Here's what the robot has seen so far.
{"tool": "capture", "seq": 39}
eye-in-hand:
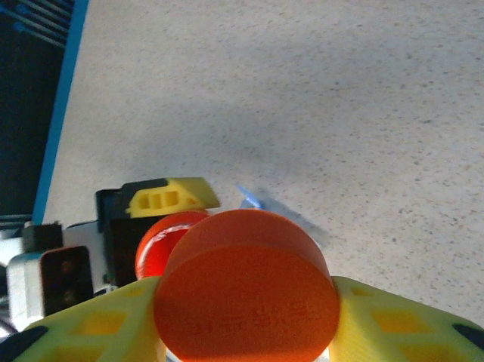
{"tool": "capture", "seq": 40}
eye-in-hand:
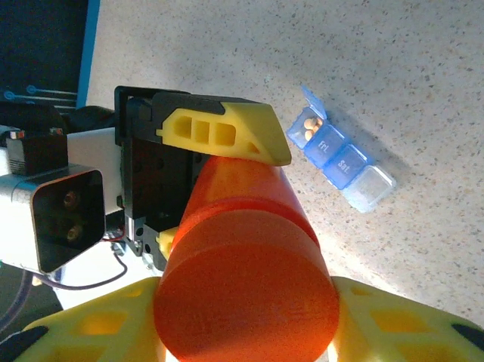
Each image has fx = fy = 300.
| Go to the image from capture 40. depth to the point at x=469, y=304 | 24 cm |
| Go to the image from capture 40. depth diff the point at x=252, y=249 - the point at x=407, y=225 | -20 cm |
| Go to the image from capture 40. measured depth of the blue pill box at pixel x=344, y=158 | 28 cm |
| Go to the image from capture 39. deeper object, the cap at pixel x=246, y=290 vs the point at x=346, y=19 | the point at x=346, y=19 |
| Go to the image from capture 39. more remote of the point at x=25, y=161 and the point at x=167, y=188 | the point at x=25, y=161 |
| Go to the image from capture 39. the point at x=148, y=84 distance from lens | 53 cm |
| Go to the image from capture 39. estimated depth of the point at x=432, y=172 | 30 cm |
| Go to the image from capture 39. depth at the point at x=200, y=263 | 7 cm |
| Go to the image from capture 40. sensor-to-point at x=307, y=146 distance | 30 cm |
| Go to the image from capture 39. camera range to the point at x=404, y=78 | 32 cm |
